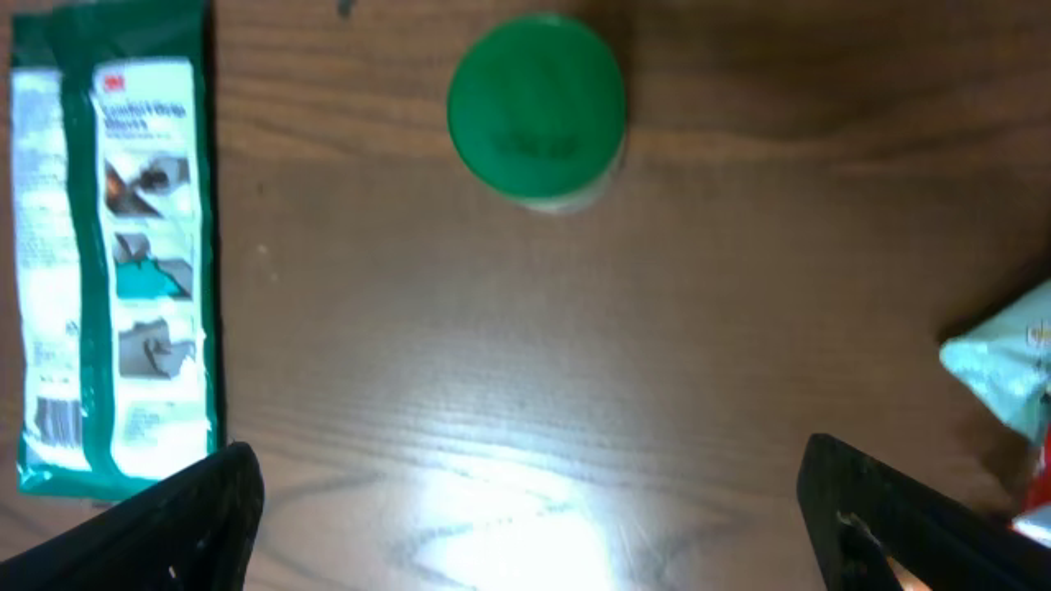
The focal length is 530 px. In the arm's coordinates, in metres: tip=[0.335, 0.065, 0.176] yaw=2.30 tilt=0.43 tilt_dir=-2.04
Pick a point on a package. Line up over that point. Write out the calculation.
Package: at (997, 358)
Spot straight below the gripper: (581, 348)
Error right in the picture ≈ 0.182 m
Error up in the picture ≈ 0.002 m
Picture right, in the arm's axes = (cos(yaw), sin(yaw)) = (cos(2.30), sin(2.30)) = (-0.666, 0.746)
Picture up, in the arm's axes = (-sin(yaw), cos(yaw)) = (-0.746, -0.666)
Move = error right · picture right + error up · picture up = 0.182 · (-0.666, 0.746) + 0.002 · (-0.746, -0.666) = (-0.123, 0.134) m
Target = tip + move = (0.335, 0.065) + (-0.123, 0.134) = (0.212, 0.199) m
Length of the move = √((-0.123)² + 0.134²) = 0.182 m
Already lined up (within 0.02 m)? 0.182 ≥ 0.02, so no
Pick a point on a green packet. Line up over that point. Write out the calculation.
Green packet: at (110, 179)
Spot straight below the gripper: (581, 348)
Error right in the picture ≈ -0.267 m
Error up in the picture ≈ 0.093 m
Picture right, in the arm's axes = (cos(yaw), sin(yaw)) = (cos(2.30), sin(2.30)) = (-0.666, 0.746)
Picture up, in the arm's axes = (-sin(yaw), cos(yaw)) = (-0.746, -0.666)
Move = error right · picture right + error up · picture up = -0.267 · (-0.666, 0.746) + 0.093 · (-0.746, -0.666) = (0.108, -0.261) m
Target = tip + move = (0.335, 0.065) + (0.108, -0.261) = (0.443, -0.196) m
Length of the move = √(0.108² + (-0.261)²) = 0.282 m
Already lined up (within 0.02 m)? 0.282 ≥ 0.02, so no
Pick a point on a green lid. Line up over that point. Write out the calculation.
Green lid: at (537, 112)
Spot straight below the gripper: (581, 348)
Error right in the picture ≈ -0.010 m
Error up in the picture ≈ 0.096 m
Picture right, in the arm's axes = (cos(yaw), sin(yaw)) = (cos(2.30), sin(2.30)) = (-0.666, 0.746)
Picture up, in the arm's axes = (-sin(yaw), cos(yaw)) = (-0.746, -0.666)
Move = error right · picture right + error up · picture up = -0.010 · (-0.666, 0.746) + 0.096 · (-0.746, -0.666) = (-0.065, -0.071) m
Target = tip + move = (0.335, 0.065) + (-0.065, -0.071) = (0.270, -0.006) m
Length of the move = √((-0.065)² + (-0.071)²) = 0.096 m
Already lined up (within 0.02 m)? 0.096 ≥ 0.02, so no
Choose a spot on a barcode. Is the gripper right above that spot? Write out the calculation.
Barcode: at (59, 426)
Spot straight below the gripper: (581, 348)
Error right in the picture ≈ -0.315 m
Error up in the picture ≈ -0.054 m
Picture right, in the arm's axes = (cos(yaw), sin(yaw)) = (cos(2.30), sin(2.30)) = (-0.666, 0.746)
Picture up, in the arm's axes = (-sin(yaw), cos(yaw)) = (-0.746, -0.666)
Move = error right · picture right + error up · picture up = -0.315 · (-0.666, 0.746) + (-0.054) · (-0.746, -0.666) = (0.250, -0.199) m
Target = tip + move = (0.335, 0.065) + (0.250, -0.199) = (0.585, -0.134) m
Length of the move = √(0.250² + (-0.199)²) = 0.320 m
Lined up (within 0.02 m)? 0.320 ≥ 0.02, so no
